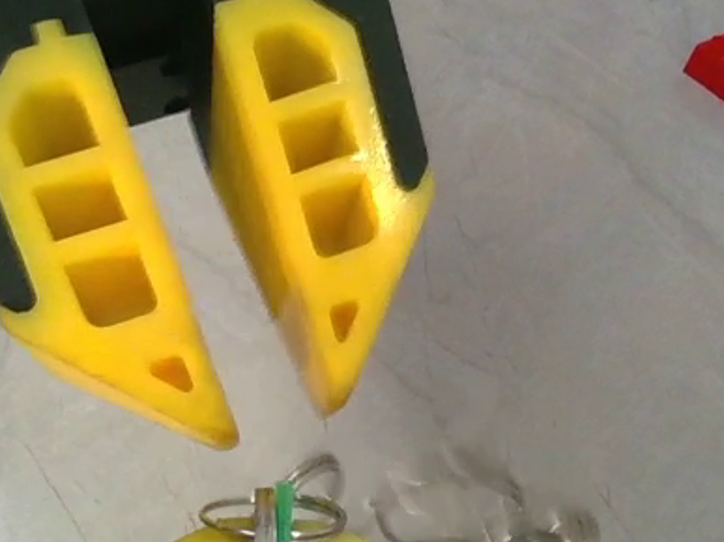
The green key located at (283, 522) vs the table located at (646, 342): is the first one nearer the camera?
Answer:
yep
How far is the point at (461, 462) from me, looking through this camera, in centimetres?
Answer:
30.5 centimetres
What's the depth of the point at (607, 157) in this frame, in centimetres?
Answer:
42.3 centimetres
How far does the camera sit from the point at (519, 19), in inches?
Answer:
19.5 inches
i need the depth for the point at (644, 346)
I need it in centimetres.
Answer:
34.8 centimetres
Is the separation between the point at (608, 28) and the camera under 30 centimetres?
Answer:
nope
